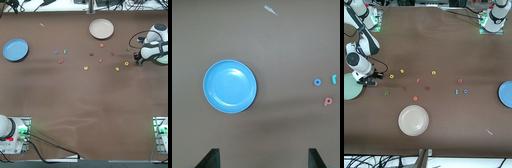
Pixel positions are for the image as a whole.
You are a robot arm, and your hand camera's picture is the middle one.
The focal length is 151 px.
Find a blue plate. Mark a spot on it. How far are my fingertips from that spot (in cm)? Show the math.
Where the fingertips would meet: pixel (264, 151), depth ≈ 16.4 cm
Blue plate: pixel (229, 86), depth ≈ 57.0 cm
Ahead = object depth − fingertip depth = 57.0 − 16.4 = 40.6 cm
Right of the fingertips ≈ -16.0 cm
Down from the fingertips ≈ -9.4 cm
Distance = √(ahead² + right² + down²) = √(40.6² + (-16.0)² + (-9.4)²) = 44.6 cm
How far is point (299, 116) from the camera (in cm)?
59.0
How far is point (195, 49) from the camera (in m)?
0.555
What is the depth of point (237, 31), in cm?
54.3
